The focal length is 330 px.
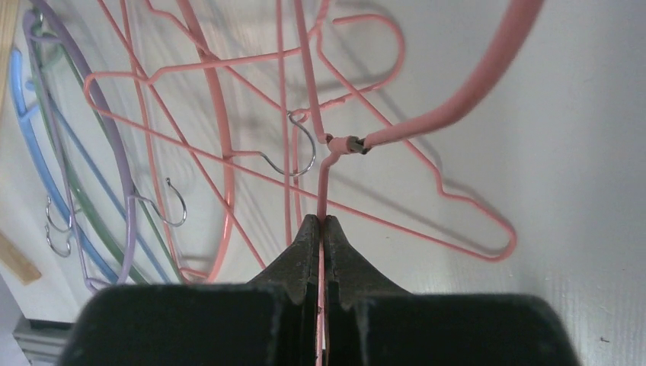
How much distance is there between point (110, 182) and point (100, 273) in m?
0.163

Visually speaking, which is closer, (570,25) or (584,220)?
(570,25)

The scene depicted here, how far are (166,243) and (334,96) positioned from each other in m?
0.283

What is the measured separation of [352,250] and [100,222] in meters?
0.455

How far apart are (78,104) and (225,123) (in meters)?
0.200

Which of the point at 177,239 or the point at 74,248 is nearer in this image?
the point at 177,239

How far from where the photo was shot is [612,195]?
22.5 cm

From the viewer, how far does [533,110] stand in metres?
0.224

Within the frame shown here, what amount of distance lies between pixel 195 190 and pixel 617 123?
14.35 inches

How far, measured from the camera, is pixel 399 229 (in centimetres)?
29.0

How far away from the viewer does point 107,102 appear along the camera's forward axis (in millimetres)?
356

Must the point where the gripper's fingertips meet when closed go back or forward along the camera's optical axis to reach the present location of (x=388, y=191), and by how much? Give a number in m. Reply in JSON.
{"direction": "forward", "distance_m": 0.131}

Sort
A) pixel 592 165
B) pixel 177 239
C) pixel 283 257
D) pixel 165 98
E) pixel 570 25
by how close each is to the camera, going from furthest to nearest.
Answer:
pixel 177 239 > pixel 165 98 > pixel 592 165 > pixel 570 25 > pixel 283 257

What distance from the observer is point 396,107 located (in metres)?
0.255

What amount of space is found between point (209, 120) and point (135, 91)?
93mm

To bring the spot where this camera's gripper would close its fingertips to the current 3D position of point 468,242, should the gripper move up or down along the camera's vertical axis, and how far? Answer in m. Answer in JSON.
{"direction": "down", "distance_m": 0.032}

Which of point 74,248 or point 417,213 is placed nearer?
point 417,213

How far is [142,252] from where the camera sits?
425 mm

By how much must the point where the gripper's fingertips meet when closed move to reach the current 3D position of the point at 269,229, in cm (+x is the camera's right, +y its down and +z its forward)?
(-5.7, 3.1, 19.0)

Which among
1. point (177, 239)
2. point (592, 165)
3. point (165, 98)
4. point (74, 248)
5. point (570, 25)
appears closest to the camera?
point (570, 25)

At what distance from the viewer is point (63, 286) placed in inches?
20.60

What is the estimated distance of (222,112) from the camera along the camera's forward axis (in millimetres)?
310

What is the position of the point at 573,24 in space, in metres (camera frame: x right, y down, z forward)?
(0.153, -0.098, 0.201)

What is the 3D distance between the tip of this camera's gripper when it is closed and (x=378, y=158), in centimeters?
13.8

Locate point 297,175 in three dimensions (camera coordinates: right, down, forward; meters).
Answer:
(-0.026, -0.007, 0.306)

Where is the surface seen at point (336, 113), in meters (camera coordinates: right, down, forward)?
(0.009, -0.057, 0.274)

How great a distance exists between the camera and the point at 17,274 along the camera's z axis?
527 mm
